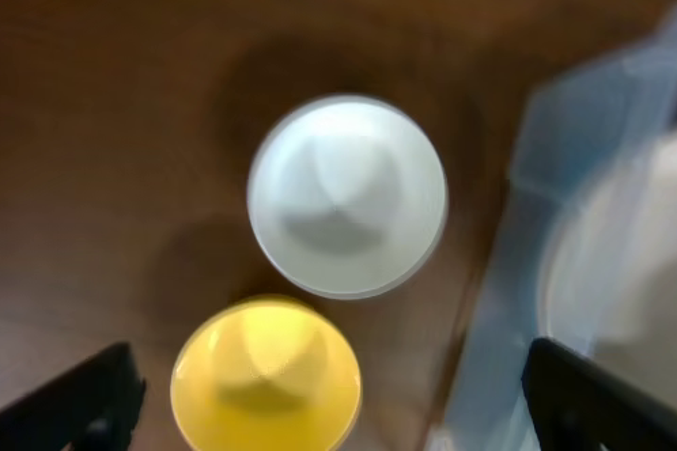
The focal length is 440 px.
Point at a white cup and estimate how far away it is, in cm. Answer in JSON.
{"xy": [345, 181], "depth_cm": 31.2}
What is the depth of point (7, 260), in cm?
29.6
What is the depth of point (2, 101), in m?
0.281
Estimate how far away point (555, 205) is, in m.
0.274
